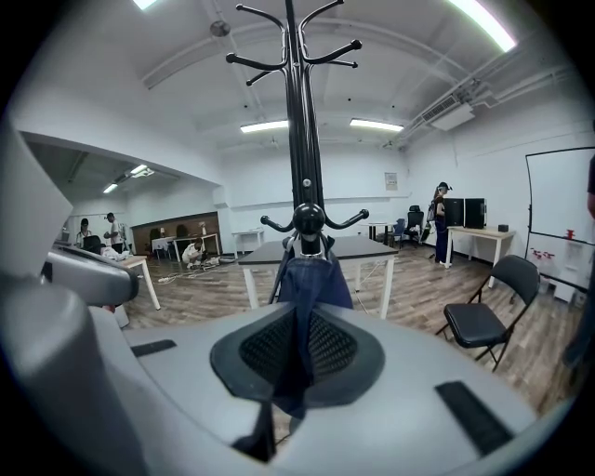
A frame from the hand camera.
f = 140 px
foreground pick, the spot at pixel 222,121 vs the spot at pixel 391,303: spot at pixel 391,303
range to the spot at pixel 193,289 (feet): 6
lens-to-spot at pixel 275,185 distance (feet): 12
camera depth of the spot at pixel 188,312 (feet): 5
distance between the spot at pixel 275,185 and the spot at pixel 188,312 (feet): 11
the spot at pixel 186,138 observed depth (feet): 7
estimated depth of the spot at pixel 270,156 (feet): 12
dist the spot at pixel 186,138 to the spot at pixel 222,121 (feet): 3
